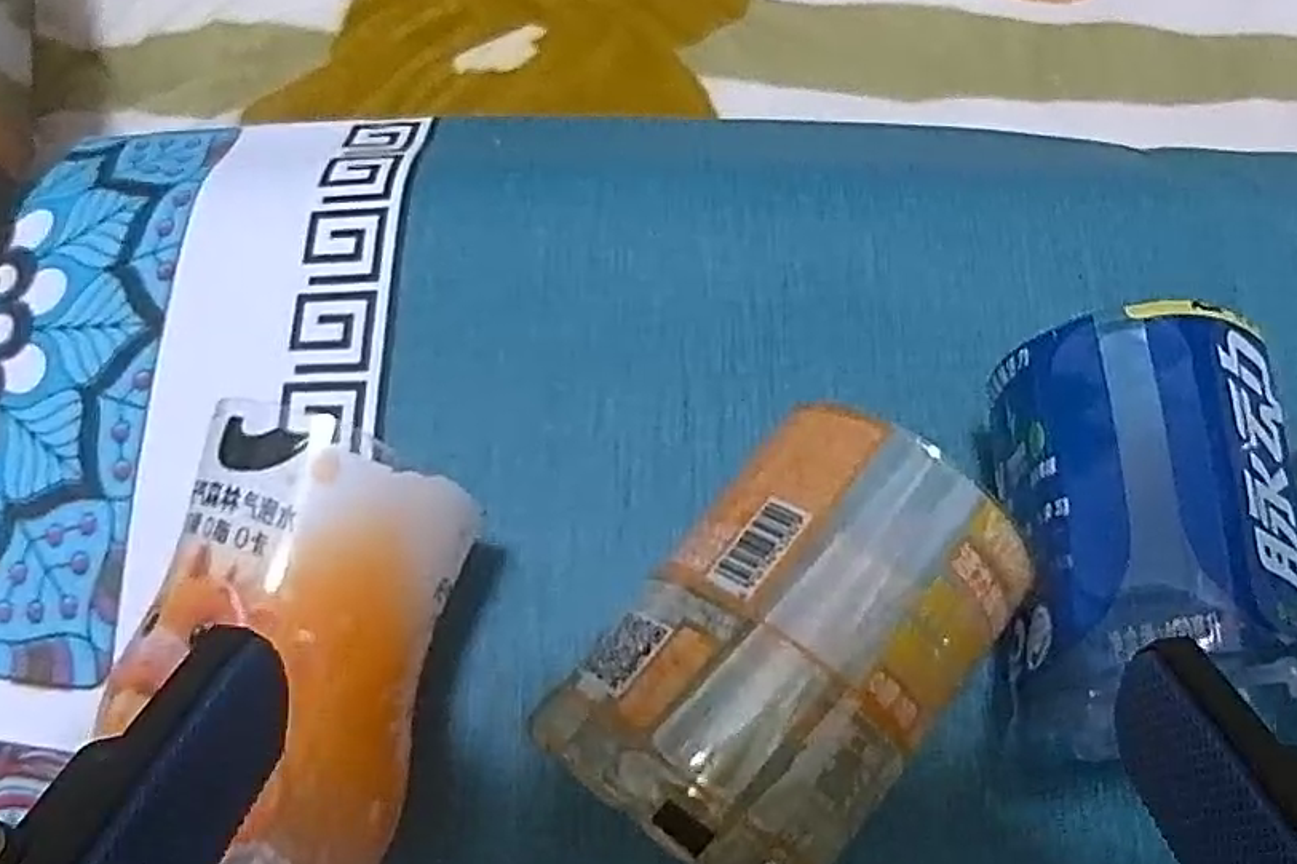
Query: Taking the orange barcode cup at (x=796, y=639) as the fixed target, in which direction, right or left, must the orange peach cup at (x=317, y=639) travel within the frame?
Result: right
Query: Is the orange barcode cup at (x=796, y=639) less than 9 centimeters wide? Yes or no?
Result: Yes.
